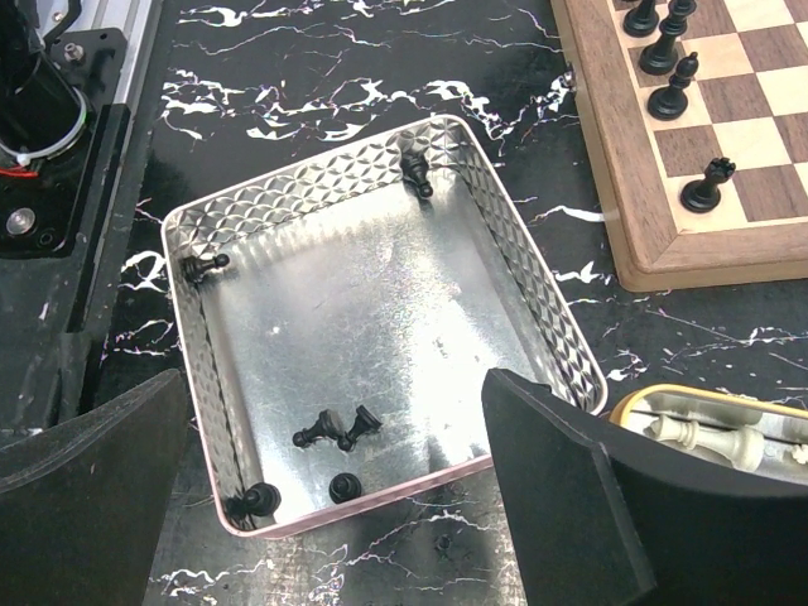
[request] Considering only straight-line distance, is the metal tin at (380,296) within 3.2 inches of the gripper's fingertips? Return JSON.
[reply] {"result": false}
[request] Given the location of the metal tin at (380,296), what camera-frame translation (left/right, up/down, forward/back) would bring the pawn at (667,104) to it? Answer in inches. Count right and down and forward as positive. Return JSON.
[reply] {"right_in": -6.0, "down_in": 4.0, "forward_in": 0.6}
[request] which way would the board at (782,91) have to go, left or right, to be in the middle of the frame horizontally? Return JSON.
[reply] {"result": "left"}
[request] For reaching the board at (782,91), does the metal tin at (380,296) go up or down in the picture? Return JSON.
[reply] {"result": "up"}
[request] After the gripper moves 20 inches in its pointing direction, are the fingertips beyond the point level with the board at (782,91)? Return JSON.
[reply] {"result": true}
